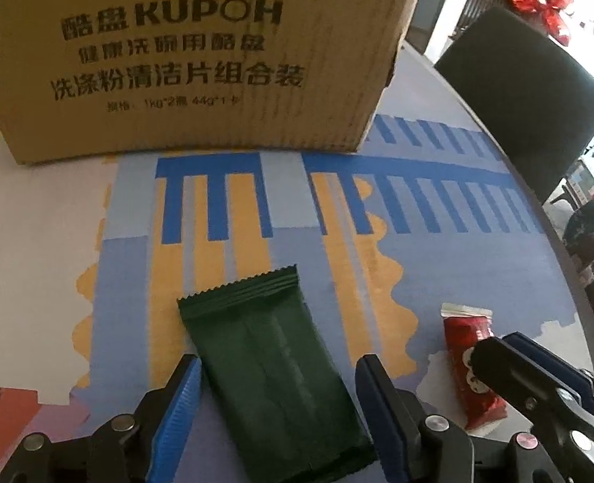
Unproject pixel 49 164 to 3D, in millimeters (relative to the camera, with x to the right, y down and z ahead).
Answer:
(-160, -56, 162)

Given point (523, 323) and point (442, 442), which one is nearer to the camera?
point (442, 442)

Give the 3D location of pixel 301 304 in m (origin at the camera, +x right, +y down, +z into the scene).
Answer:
(0.002, 0.026, 0.133)

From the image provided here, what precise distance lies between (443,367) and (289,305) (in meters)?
0.079

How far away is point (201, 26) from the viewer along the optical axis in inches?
4.56

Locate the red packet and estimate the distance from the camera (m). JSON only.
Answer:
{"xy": [464, 344], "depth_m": 0.125}

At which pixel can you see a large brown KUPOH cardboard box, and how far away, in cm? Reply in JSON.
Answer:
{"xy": [189, 46], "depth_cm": 12.4}

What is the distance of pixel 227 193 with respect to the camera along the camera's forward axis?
0.169 metres

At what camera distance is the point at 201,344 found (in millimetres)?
116

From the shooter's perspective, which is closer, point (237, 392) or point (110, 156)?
point (237, 392)

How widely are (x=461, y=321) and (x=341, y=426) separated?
72 mm

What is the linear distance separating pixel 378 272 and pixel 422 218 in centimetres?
5.3

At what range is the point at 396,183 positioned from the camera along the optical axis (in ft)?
0.643

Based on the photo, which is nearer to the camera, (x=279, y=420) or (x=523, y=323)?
(x=279, y=420)

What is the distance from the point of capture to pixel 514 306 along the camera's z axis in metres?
0.160

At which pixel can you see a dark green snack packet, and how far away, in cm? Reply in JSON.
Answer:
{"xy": [278, 384], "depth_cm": 10.7}

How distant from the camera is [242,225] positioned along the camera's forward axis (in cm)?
15.8

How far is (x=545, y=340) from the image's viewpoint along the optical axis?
0.497ft

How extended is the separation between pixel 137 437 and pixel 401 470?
6.7 centimetres

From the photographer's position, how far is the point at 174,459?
0.070 metres
